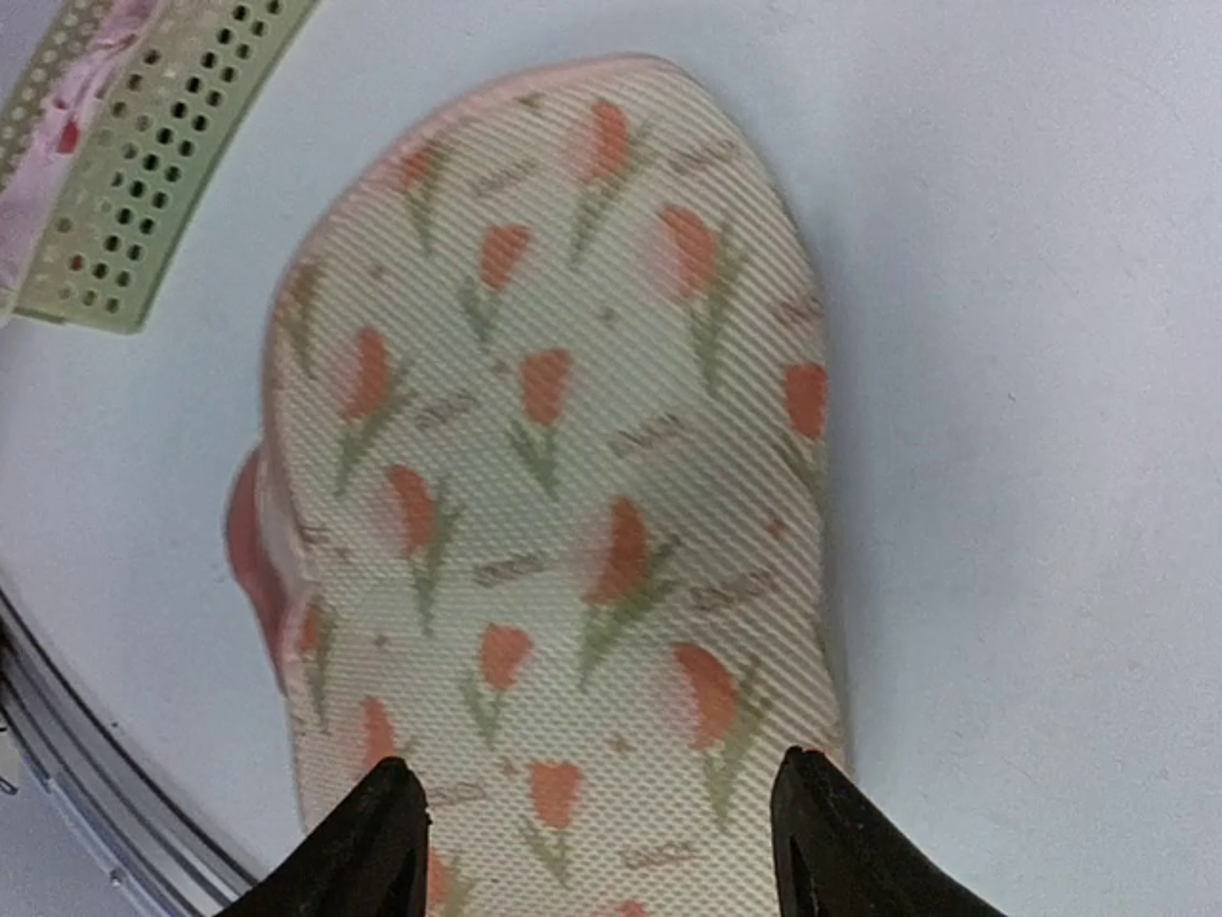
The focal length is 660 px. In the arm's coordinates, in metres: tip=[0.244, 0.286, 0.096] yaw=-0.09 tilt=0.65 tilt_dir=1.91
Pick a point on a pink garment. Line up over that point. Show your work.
Pink garment: pixel (65, 132)
Where the gripper would land: (685, 691)
Gap right in the image ≈ -0.302 m
Gap up in the image ≈ 0.246 m
Image right, in the arm's axes = (cos(yaw), sin(yaw)) = (cos(-0.09), sin(-0.09)) = (0.996, -0.090)
Image up, in the arm's axes = (-sin(yaw), cos(yaw)) = (0.090, 0.996)
Move = gap right × image right + gap up × image up = -0.302 × (0.996, -0.090) + 0.246 × (0.090, 0.996) = (-0.279, 0.272) m
Goal = tip + move = (0.244, 0.286) + (-0.279, 0.272) = (-0.035, 0.558) m
Length of the move = √((-0.279)² + 0.272²) = 0.390 m
Lined up before moving (within 0.02 m)? 0.390 ≥ 0.02, so no
